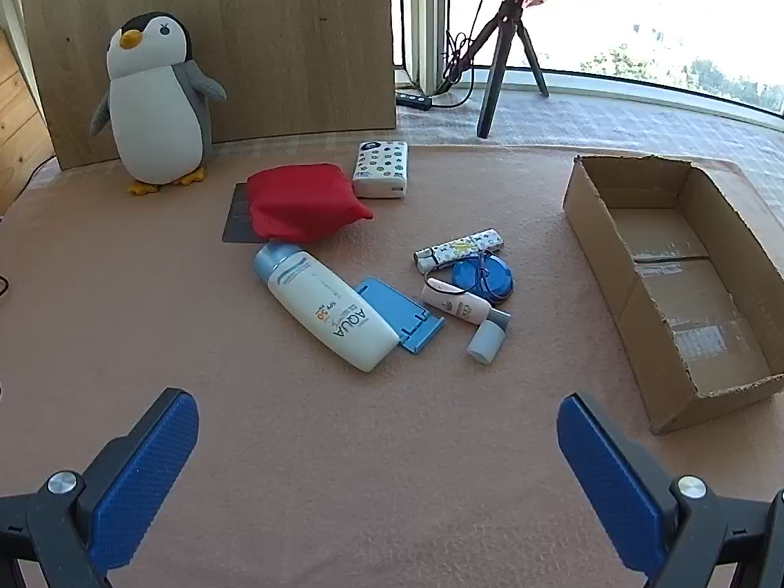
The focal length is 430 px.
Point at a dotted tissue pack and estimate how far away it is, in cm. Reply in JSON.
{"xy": [381, 170], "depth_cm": 42.1}
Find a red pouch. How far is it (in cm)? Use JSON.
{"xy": [302, 203], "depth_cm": 35.8}
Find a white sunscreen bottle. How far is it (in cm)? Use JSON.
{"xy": [330, 310], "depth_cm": 31.3}
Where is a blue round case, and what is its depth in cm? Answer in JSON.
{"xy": [485, 279], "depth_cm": 34.1}
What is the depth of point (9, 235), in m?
0.451
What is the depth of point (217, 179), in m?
0.478
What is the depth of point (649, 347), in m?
0.263
